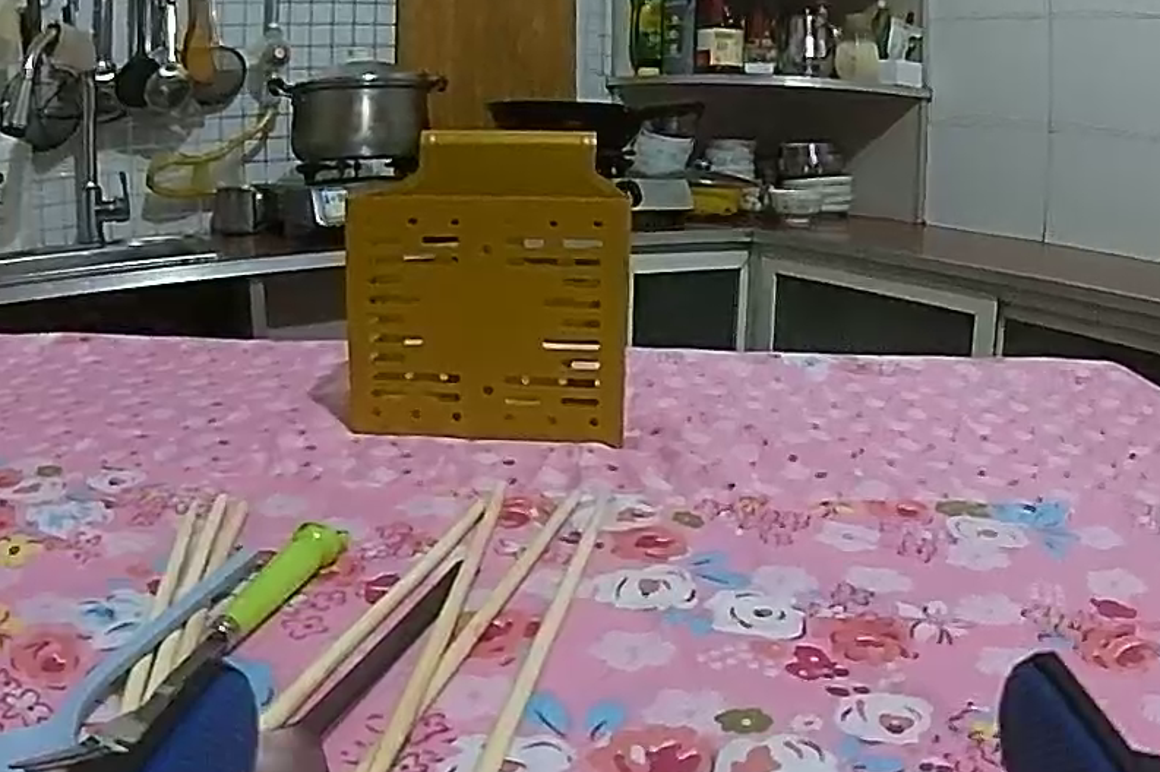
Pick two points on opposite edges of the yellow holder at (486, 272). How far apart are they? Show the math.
True size ≈ 14.9 cm
Opposite edges: (347, 279), (628, 290)
Size in pixels = √((628 - 347)² + (290 - 279)²) = 281 px
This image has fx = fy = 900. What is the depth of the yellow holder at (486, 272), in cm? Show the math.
Distance = focal length · true size / size in pixels = 900 · 14.9 / 281 = 47.7 cm
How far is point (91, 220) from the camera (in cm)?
139.5
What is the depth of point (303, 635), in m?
0.278
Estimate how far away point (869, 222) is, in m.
1.907
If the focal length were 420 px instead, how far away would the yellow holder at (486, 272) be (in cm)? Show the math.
Distance = focal length · true size / size in pixels = 420 · 14.9 / 281 = 22.3 cm
